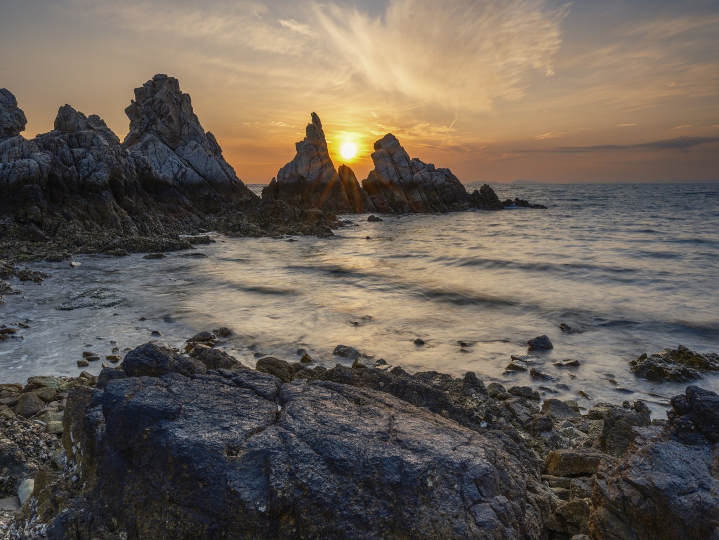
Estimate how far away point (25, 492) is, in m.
4.211
